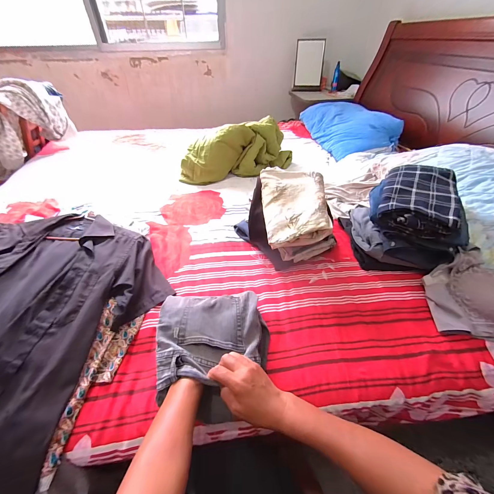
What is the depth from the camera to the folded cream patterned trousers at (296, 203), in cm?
68.3
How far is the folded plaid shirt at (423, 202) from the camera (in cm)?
66.9
